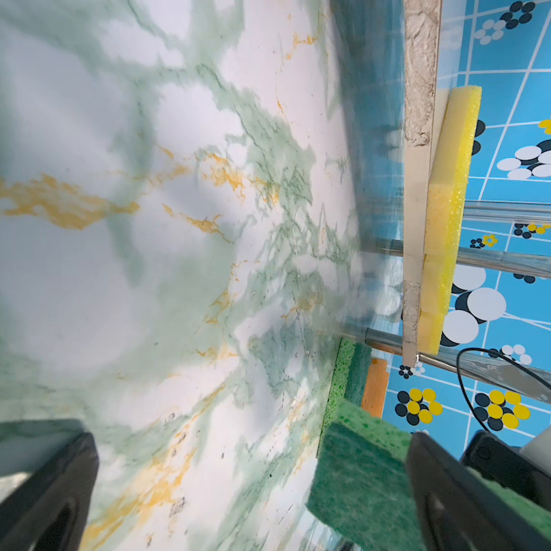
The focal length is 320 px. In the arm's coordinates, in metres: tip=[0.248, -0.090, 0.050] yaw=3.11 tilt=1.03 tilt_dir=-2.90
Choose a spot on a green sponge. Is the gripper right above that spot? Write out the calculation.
Green sponge: pixel (361, 490)
Going straight down, the gripper lands at: (147, 401)
Gap right in the image ~ 0.066 m
Gap up in the image ~ -0.061 m
Image right, in the arm's axes = (cos(yaw), sin(yaw)) = (cos(3.11), sin(3.11)) = (-1.000, 0.032)
Image up, in the arm's axes = (-sin(yaw), cos(yaw)) = (-0.032, -1.000)
Move = gap right * image right + gap up * image up = 0.066 * (-1.000, 0.032) + (-0.061) * (-0.032, -1.000) = (-0.064, 0.063) m
Target = tip + move = (0.248, -0.090) + (-0.064, 0.063) = (0.184, -0.027) m
Length of the move = sqrt((-0.064)**2 + 0.063**2) = 0.090 m
Lined up (within 0.02 m)? 0.090 >= 0.02, so no
